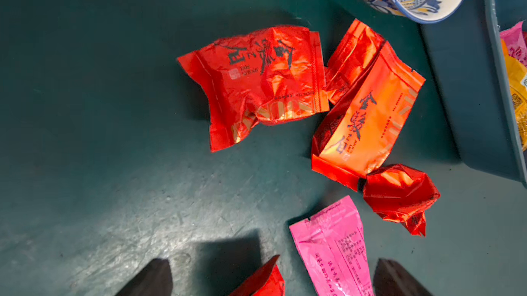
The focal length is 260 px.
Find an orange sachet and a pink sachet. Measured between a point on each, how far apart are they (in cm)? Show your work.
Orange sachet: pixel (358, 131), depth ≈ 18.6 cm
Pink sachet: pixel (329, 235), depth ≈ 19.5 cm
Difference across the image ≈ 7.6 cm
Depth difference = 19.5 - 18.6 = 0.9 cm
Total distance = sqrt(difference across the image^2 + depth difference^2) = sqrt(7.6^2 + 0.9^2) = 7.7 cm
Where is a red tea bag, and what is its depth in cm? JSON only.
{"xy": [258, 73], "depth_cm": 14.5}
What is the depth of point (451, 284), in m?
0.322
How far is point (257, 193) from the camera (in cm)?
18.0
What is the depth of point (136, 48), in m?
0.138
